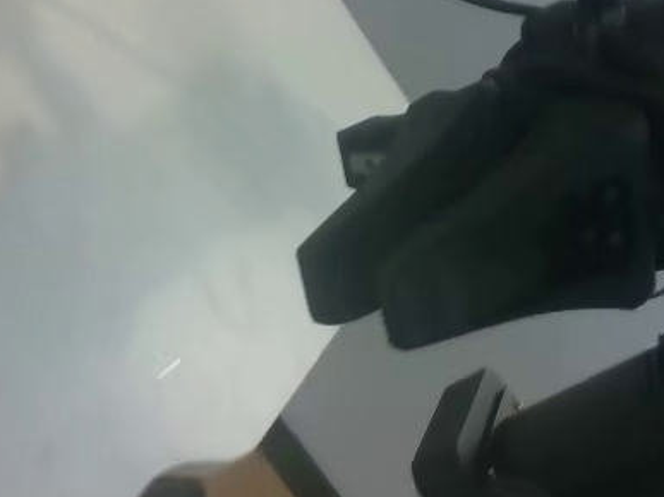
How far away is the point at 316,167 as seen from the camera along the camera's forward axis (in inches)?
23.18

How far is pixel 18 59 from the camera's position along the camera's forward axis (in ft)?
1.41

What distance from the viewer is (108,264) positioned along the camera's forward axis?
418 mm

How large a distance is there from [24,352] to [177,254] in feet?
0.34

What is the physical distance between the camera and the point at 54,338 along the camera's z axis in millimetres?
378

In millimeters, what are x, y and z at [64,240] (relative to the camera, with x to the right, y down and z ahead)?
(-104, -3, 405)

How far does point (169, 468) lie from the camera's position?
39.2cm

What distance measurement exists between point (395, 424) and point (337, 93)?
1.11 meters

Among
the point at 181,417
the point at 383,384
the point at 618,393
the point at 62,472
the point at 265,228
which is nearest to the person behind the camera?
the point at 62,472

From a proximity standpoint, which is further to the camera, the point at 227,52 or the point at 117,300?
the point at 227,52

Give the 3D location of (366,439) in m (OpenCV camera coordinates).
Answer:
(0.057, 0.316, 1.718)

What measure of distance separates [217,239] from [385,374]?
118.9 centimetres

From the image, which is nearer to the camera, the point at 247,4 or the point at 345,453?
the point at 247,4

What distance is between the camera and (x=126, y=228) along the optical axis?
1.431ft

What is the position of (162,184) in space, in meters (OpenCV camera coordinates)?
(-0.077, -0.029, 0.469)

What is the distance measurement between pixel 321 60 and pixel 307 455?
1200 mm

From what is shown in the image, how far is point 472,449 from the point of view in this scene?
48.5cm

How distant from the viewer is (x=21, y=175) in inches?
15.85

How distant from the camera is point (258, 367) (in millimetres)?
464

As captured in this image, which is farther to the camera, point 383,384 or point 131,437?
point 383,384

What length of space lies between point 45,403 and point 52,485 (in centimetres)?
2.9

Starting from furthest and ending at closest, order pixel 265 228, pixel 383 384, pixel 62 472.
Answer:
1. pixel 383 384
2. pixel 265 228
3. pixel 62 472

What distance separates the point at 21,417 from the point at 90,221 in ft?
0.32
